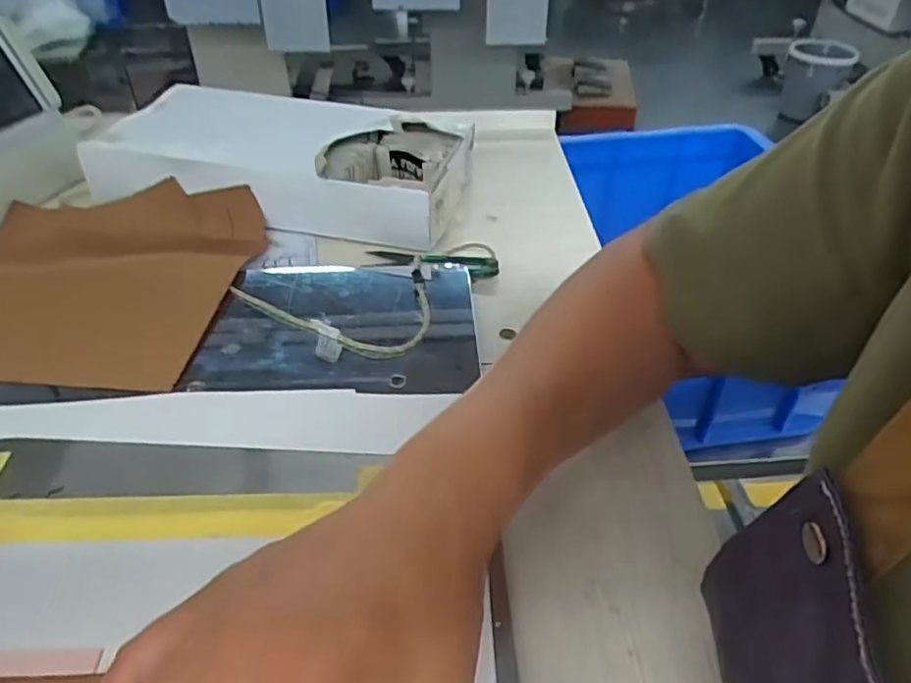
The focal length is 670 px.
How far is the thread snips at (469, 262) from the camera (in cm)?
51.6
